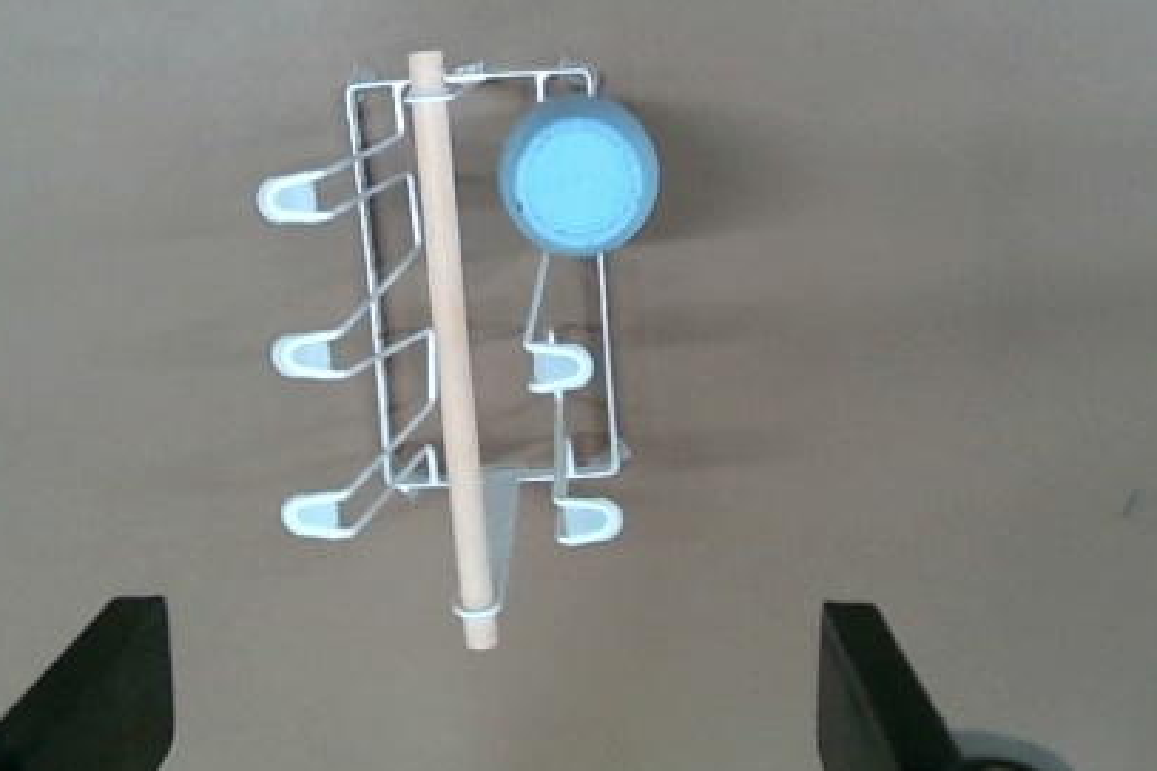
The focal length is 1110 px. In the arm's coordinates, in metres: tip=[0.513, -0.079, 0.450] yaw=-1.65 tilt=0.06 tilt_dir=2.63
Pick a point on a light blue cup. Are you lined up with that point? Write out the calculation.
Light blue cup: pixel (575, 169)
Where the gripper would land: (564, 249)
Offset right in the picture ≈ 0.009 m
Offset up in the picture ≈ 0.055 m
Picture right, in the arm's axes = (cos(yaw), sin(yaw)) = (cos(-1.65), sin(-1.65)) = (-0.079, -0.997)
Picture up, in the arm's axes = (-sin(yaw), cos(yaw)) = (0.997, -0.079)
Move = offset right × picture right + offset up × picture up = 0.009 × (-0.079, -0.997) + 0.055 × (0.997, -0.079) = (0.054, -0.013) m
Target = tip + move = (0.513, -0.079) + (0.054, -0.013) = (0.567, -0.092) m
Length of the move = √(0.054² + (-0.013)²) = 0.056 m
Lined up (within 0.02 m)? 0.056 ≥ 0.02, so no
